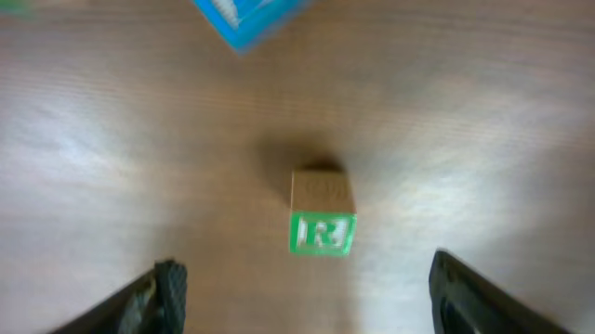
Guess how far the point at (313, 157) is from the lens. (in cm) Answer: About 14.8 centimeters.
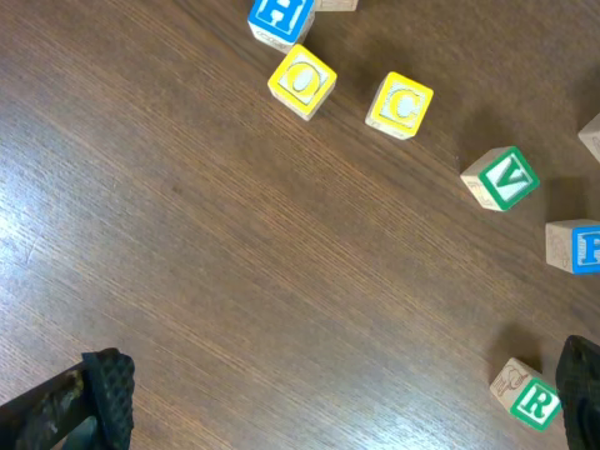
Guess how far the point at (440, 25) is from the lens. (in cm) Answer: About 26.3 centimeters.
